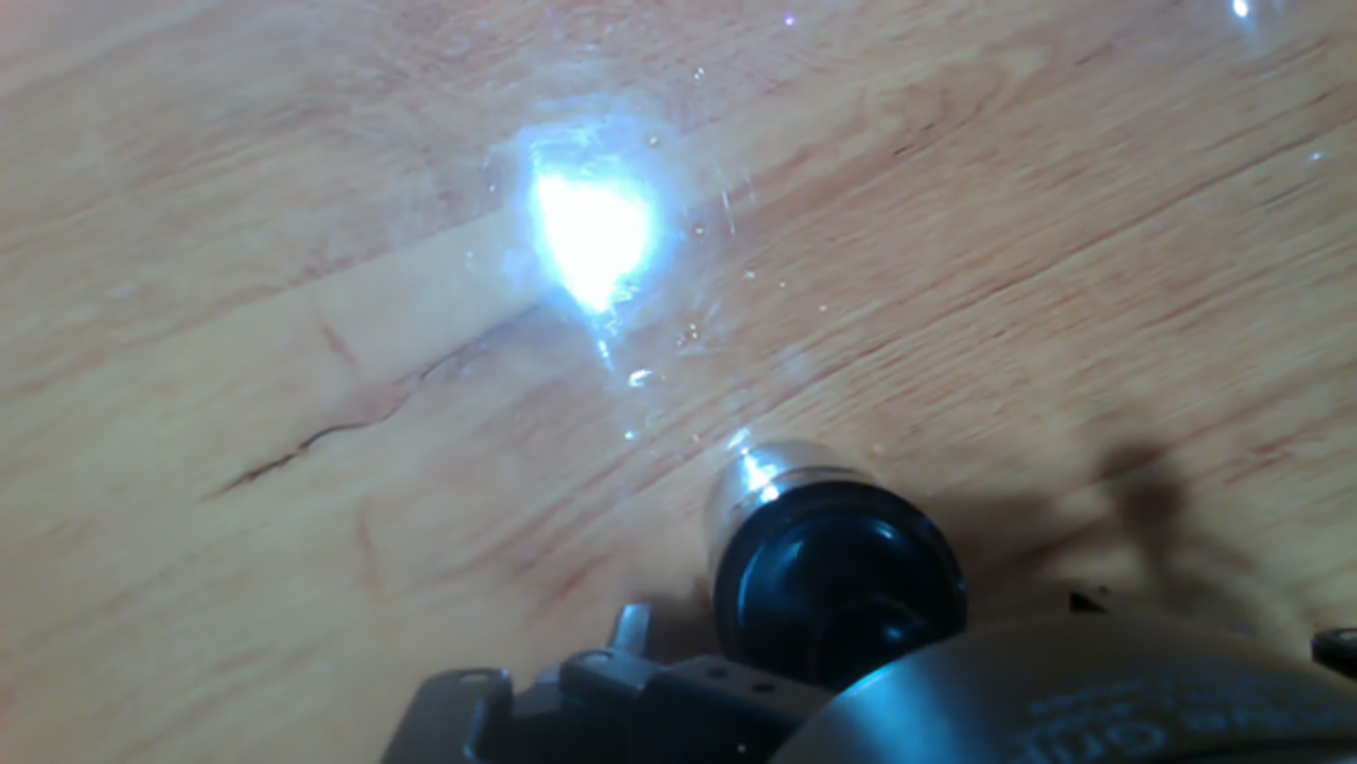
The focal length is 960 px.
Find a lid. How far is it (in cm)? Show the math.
Location: (840, 582)
Edges: (719, 638), (938, 530)
Span in the image = √((938 − 719)² + (638 − 530)²) = 244 px
Real span ≈ 6.1 cm
Distance from the camera = focal length × real span / span in the image = 960 × 6.1 / 244 = 24.0 cm
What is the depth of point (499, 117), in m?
0.35
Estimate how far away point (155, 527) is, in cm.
35.2
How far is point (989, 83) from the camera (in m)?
0.35
